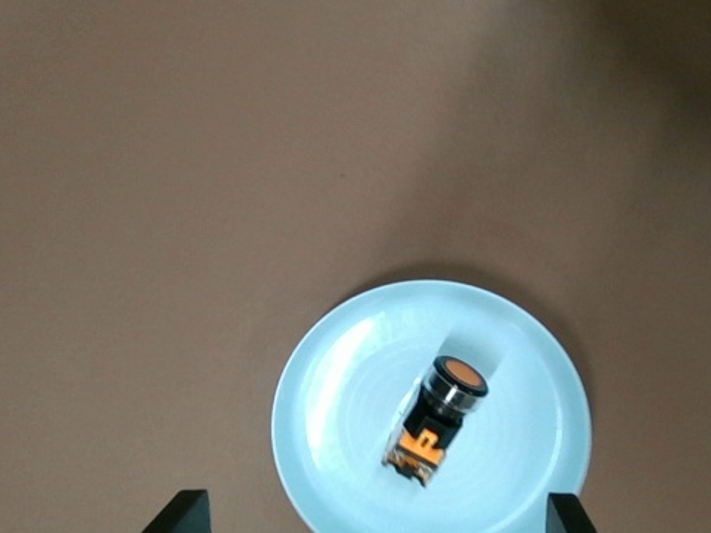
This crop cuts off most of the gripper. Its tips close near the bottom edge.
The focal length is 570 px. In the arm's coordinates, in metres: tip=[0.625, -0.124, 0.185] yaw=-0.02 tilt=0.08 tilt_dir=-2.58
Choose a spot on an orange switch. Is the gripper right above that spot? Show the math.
Orange switch: pixel (440, 417)
Spot straight below the gripper: (417, 375)
Error right in the picture ≈ 0.014 m
Error up in the picture ≈ -0.016 m
Picture right, in the arm's axes = (cos(yaw), sin(yaw)) = (cos(-0.02), sin(-0.02)) = (1.000, -0.020)
Picture up, in the arm's axes = (-sin(yaw), cos(yaw)) = (0.020, 1.000)
Move = error right * picture right + error up * picture up = 0.014 * (1.000, -0.020) + (-0.016) * (0.020, 1.000) = (0.014, -0.016) m
Target = tip + move = (0.625, -0.124) + (0.014, -0.016) = (0.639, -0.140) m
Distance to move = sqrt(0.014^2 + (-0.016)^2) = 0.021 m
Lined up (within 0.02 m)? 0.021 >= 0.02, so no
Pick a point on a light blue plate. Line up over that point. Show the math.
Light blue plate: pixel (517, 527)
Spot straight below the gripper: (417, 375)
Error right in the picture ≈ 0.060 m
Error up in the picture ≈ -0.096 m
Picture right, in the arm's axes = (cos(yaw), sin(yaw)) = (cos(-0.02), sin(-0.02)) = (1.000, -0.020)
Picture up, in the arm's axes = (-sin(yaw), cos(yaw)) = (0.020, 1.000)
Move = error right * picture right + error up * picture up = 0.060 * (1.000, -0.020) + (-0.096) * (0.020, 1.000) = (0.058, -0.097) m
Target = tip + move = (0.625, -0.124) + (0.058, -0.097) = (0.683, -0.221) m
Distance to move = sqrt(0.058^2 + (-0.097)^2) = 0.113 m
Lined up already (within 0.02 m)? 0.113 >= 0.02, so no
